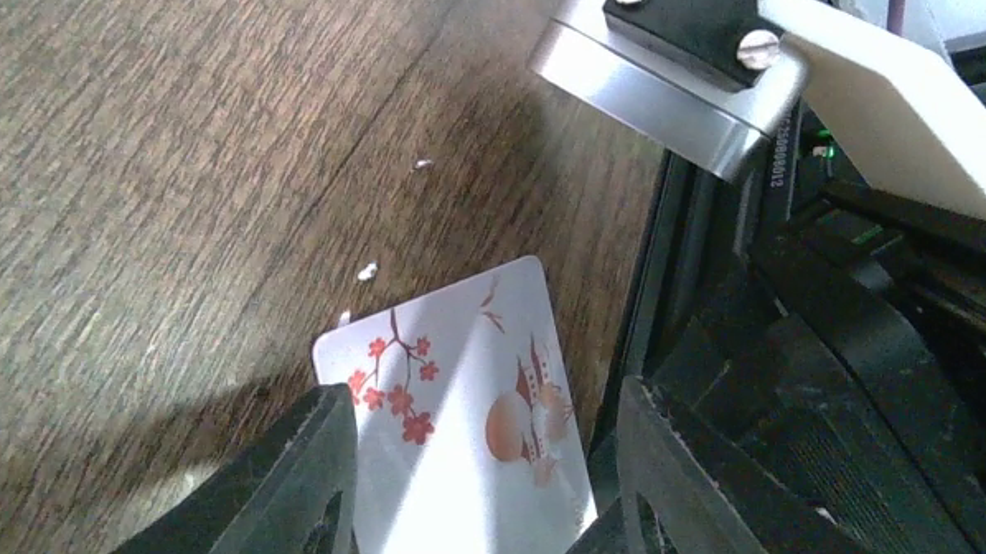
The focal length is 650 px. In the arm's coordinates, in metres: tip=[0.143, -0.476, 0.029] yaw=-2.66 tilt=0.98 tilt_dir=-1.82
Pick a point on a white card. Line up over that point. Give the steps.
White card: pixel (474, 482)
Going straight down, the gripper lands at: (404, 412)
Error right in the image ≈ 0.016 m
Error up in the image ≈ -0.013 m
Image right, in the arm's axes = (cos(yaw), sin(yaw)) = (cos(-2.66), sin(-2.66)) = (-0.886, -0.463)
Image up, in the arm's axes = (-sin(yaw), cos(yaw)) = (0.463, -0.886)
Move = error right * image right + error up * image up = 0.016 * (-0.886, -0.463) + (-0.013) * (0.463, -0.886) = (-0.020, 0.004) m
New position = tip + move = (0.143, -0.476) + (-0.020, 0.004) = (0.123, -0.472) m
Distance to move = sqrt((-0.020)^2 + 0.004^2) = 0.02040 m
Lined up already (within 0.02 m)? 0.02040 >= 0.02, so no
